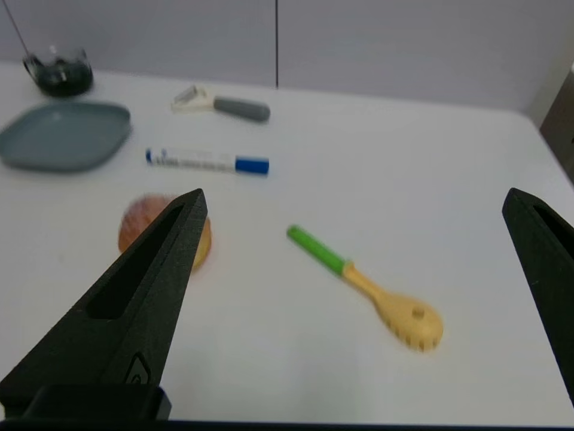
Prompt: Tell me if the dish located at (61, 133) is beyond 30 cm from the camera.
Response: Yep.

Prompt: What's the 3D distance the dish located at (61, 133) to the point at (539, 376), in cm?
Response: I get 57.8 cm.

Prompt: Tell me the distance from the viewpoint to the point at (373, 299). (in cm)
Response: Estimated at 32.8 cm.

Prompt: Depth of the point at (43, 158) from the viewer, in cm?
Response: About 46.7 cm from the camera.

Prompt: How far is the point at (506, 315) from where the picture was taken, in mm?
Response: I'd estimate 323 mm.

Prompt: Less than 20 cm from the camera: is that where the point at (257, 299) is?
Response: Nope.

